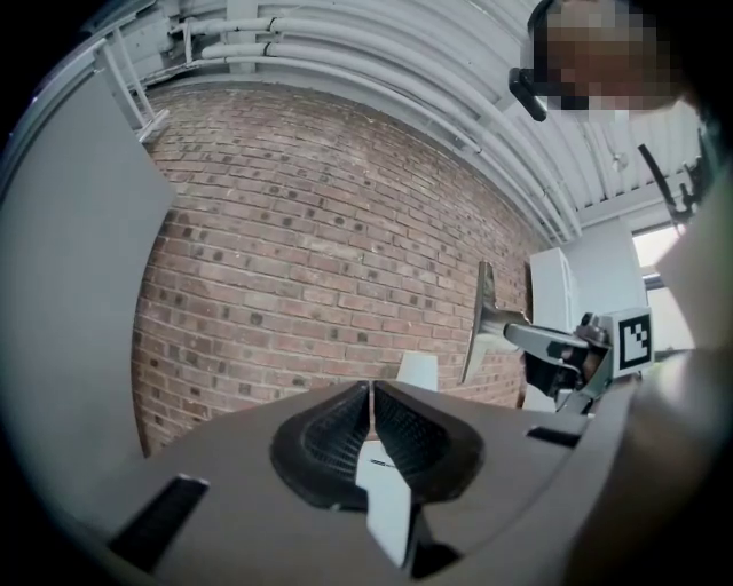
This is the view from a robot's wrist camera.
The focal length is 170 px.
Tell me how far into the scene the brick wall at (321, 228) sits, measured from the camera. I need it in cm. Just the number.
=> 60.1
